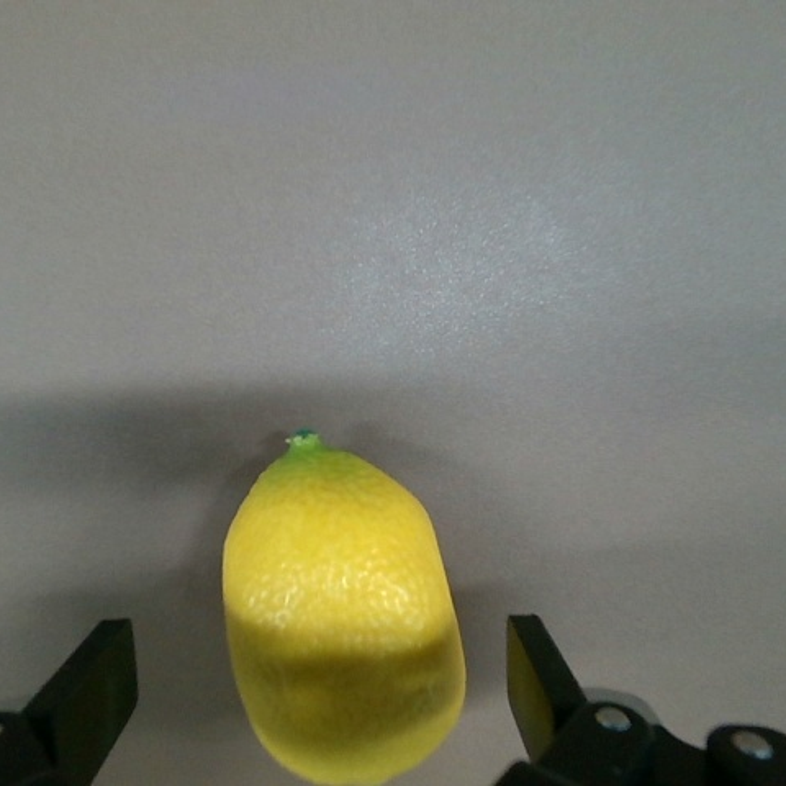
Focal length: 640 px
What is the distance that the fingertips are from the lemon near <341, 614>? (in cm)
3.1
